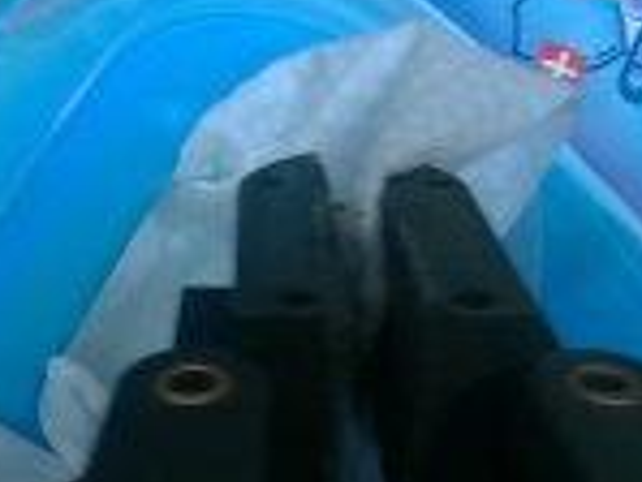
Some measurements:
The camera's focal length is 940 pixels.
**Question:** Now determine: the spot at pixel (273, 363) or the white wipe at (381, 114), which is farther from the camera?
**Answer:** the white wipe at (381, 114)

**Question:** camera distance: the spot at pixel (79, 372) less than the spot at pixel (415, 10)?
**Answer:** yes

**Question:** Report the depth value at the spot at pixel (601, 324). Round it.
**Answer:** 12cm

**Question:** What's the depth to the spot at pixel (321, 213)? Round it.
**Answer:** 9cm

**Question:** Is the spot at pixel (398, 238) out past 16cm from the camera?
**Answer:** no

